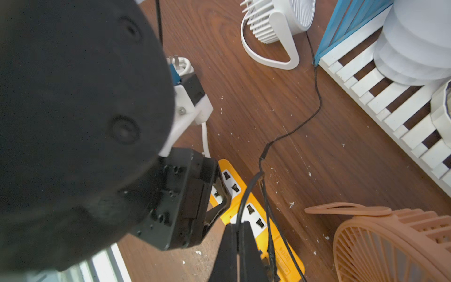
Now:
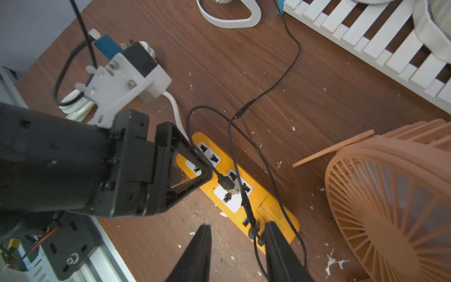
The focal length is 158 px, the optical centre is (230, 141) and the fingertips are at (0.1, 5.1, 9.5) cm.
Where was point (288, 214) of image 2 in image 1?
[296, 258]
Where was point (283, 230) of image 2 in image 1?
[289, 271]
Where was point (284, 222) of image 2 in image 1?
[291, 265]
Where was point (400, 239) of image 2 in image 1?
out of view
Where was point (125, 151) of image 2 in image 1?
[184, 190]
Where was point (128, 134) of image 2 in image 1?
[188, 174]
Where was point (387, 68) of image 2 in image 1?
[402, 142]
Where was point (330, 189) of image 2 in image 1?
[339, 245]
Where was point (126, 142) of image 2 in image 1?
[186, 182]
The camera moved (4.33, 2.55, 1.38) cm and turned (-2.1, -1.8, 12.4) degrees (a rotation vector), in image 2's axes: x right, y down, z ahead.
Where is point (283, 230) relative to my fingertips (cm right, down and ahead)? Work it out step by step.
Same point in image 1: (289, 271)
Lens distortion: small
Corrected for the turn = (289, 271) rotated by (2.1, 1.8, -12.4) degrees = (319, 248)
Disparity in x = 319 − 283 = 36 px
Pixels from centre = 319 − 230 = 89 px
Depth = (focal length × move right − pixels from centre × move ahead) / disparity = (158 × 4.33 − 89 × 1.38) / 36 = (684.14 − 122.82) / 36 = 561.32 / 36 = 15.6 cm
Right of the camera ≈ 5.2 cm
Down from the camera ≈ 8.1 cm
From the fingertips = (right, down, depth) − fingertips = (5.2, 8.1, 15.6) − (0.1, 5.1, 9.5) = (5.1, 3.0, 6.1) cm
Between the fingers? no
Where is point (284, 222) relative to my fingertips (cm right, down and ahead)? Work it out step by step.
Same point in image 1: (291, 265)
Lens distortion: small
Corrected for the turn = (291, 265) rotated by (2.1, 1.8, -12.4) degrees = (320, 242)
Disparity in x = 320 − 284 = 36 px
Pixels from centre = 320 − 230 = 90 px
Depth = (focal length × move right − pixels from centre × move ahead) / disparity = (158 × 4.33 − 90 × 1.38) / 36 = (684.14 − 124.2) / 36 = 559.94 / 36 = 15.6 cm
Right of the camera ≈ 5.3 cm
Down from the camera ≈ 7.4 cm
From the fingertips = (right, down, depth) − fingertips = (5.3, 7.4, 15.6) − (0.1, 5.1, 9.5) = (5.2, 2.3, 6.1) cm
Between the fingers? no
